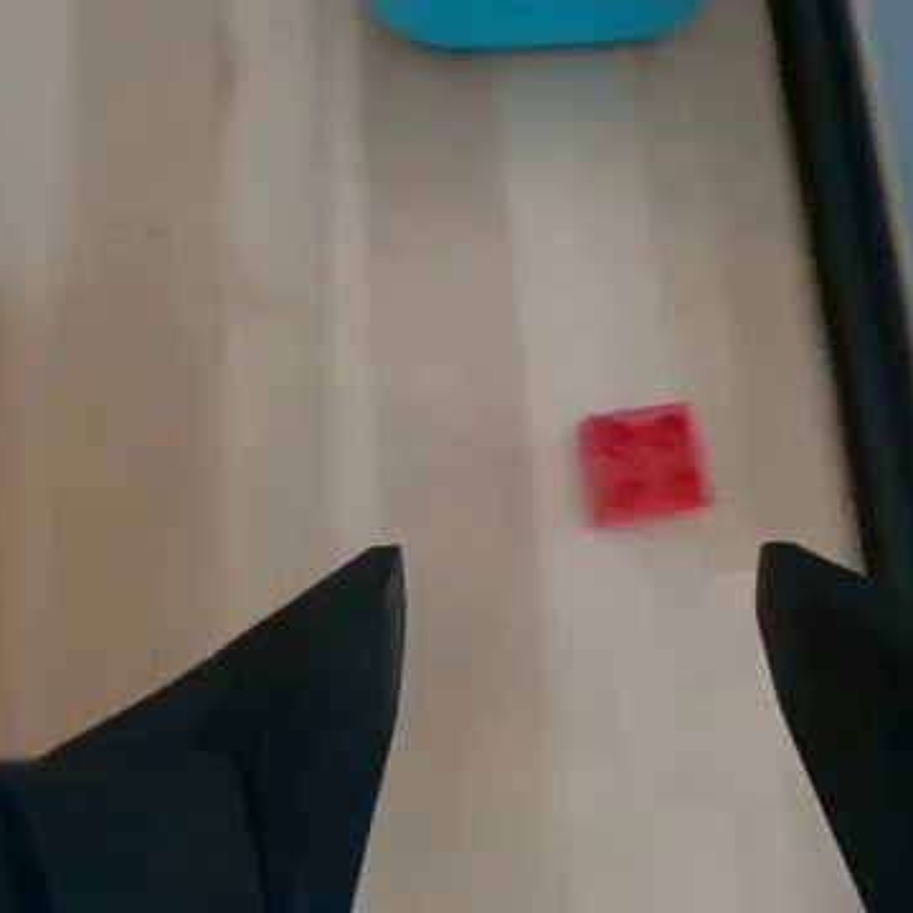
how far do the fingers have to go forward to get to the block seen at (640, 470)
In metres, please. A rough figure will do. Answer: 0.13 metres
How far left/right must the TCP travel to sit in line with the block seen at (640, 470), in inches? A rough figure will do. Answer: 1 inch right
